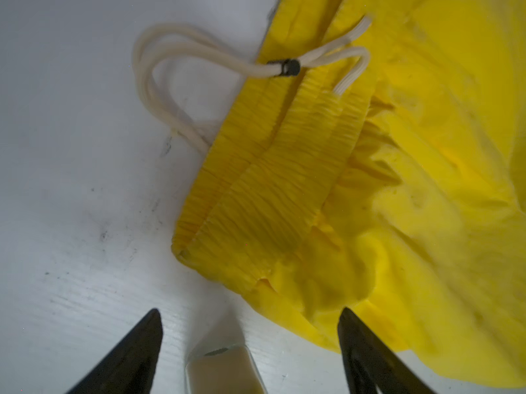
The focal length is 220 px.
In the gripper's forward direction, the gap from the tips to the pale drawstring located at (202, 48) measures 96 mm.
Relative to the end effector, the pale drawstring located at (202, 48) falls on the left.
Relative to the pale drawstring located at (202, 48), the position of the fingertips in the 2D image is lower.
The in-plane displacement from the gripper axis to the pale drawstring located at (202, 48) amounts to 26 mm left and 100 mm up.
